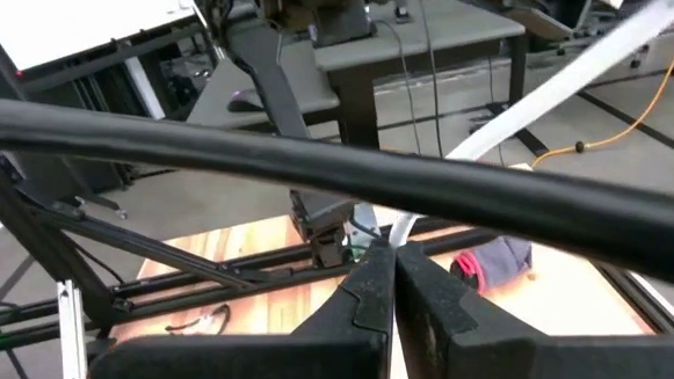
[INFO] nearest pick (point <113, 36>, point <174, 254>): point <174, 254>
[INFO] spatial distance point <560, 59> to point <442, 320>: 3782 millimeters
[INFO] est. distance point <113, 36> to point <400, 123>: 1920 millimeters
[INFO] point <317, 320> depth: 61 millimeters
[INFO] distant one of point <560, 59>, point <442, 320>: point <560, 59>
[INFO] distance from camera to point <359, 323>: 60 millimeters
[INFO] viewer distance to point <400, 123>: 2751 millimeters
